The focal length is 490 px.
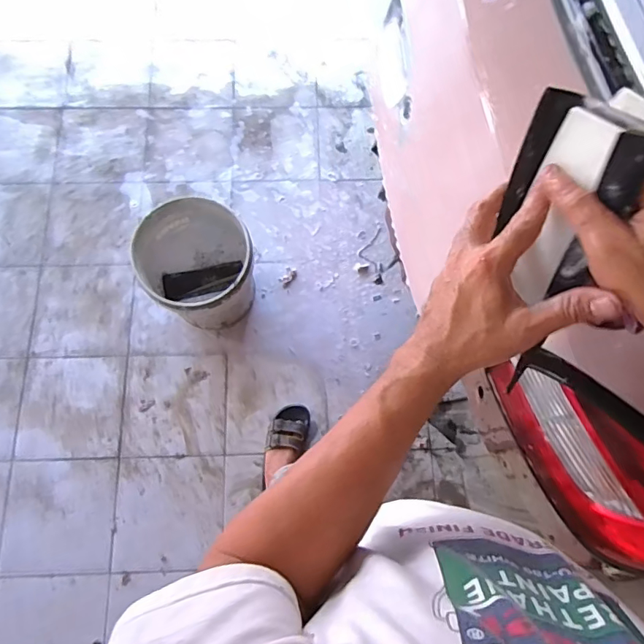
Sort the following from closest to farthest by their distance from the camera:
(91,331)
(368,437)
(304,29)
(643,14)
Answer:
(368,437) < (643,14) < (91,331) < (304,29)

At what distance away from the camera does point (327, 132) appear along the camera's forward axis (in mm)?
1709

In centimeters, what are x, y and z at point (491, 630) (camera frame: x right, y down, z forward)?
(8.8, 16.1, 25.5)

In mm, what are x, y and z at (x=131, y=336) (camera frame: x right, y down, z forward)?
(-584, 44, 1500)

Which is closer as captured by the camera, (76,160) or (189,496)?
(189,496)

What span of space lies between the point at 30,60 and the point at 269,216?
3.599ft

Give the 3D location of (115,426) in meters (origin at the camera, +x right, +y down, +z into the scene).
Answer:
(-0.596, 0.301, 1.412)

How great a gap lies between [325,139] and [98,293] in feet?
3.00

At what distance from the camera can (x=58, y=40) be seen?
182.0 cm

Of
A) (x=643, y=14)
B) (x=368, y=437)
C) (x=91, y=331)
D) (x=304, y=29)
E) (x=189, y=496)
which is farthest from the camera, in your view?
(x=304, y=29)

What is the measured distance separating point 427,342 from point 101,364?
1320 mm

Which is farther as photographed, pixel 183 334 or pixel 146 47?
pixel 146 47

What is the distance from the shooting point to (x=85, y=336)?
4.909 ft

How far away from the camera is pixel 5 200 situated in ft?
5.25

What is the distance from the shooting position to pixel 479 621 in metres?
0.26

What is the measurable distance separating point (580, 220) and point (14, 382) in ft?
5.14

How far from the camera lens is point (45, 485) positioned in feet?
4.45

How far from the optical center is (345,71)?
5.833 ft

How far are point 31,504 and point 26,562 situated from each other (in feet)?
0.48

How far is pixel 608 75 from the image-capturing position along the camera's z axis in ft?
1.55

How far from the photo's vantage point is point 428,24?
65.1 centimetres

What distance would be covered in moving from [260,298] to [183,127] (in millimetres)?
680

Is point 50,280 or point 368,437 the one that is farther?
point 50,280
